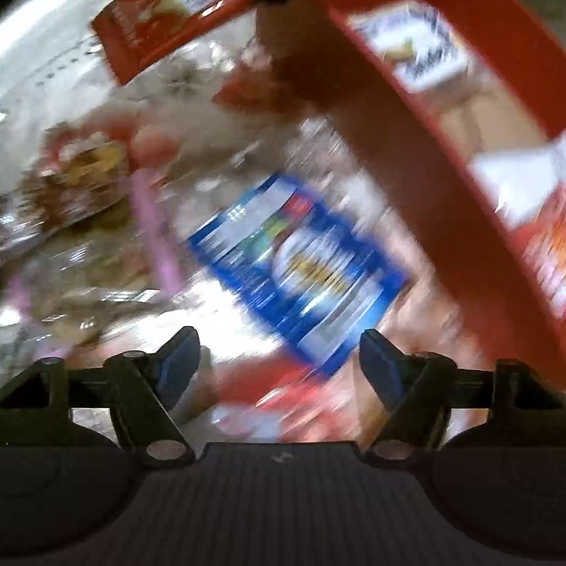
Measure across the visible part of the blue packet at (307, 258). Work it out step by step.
Physical size ≈ 6.7 cm
Opposite edges: (254, 313), (345, 219)
Size in the image = √((345 - 254)² + (313 - 219)²) = 131 px
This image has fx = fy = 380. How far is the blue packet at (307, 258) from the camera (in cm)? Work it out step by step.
Depth = focal length × physical size / size in the image = 380 × 6.7 / 131 = 19.4 cm
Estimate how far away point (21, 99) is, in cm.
20.1
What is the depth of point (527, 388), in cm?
7.0
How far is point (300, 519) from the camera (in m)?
0.041
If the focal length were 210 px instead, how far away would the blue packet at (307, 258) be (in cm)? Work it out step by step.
Depth = focal length × physical size / size in the image = 210 × 6.7 / 131 = 10.7 cm
